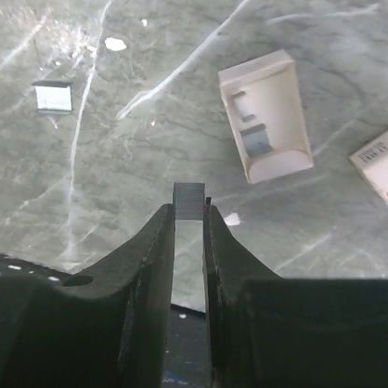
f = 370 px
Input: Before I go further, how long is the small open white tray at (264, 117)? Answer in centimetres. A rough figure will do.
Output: 6 cm or so.
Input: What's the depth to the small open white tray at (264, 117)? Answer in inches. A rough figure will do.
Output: It's roughly 6 in from the lens.
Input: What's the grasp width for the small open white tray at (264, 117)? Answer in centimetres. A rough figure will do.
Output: Something like 3 cm.
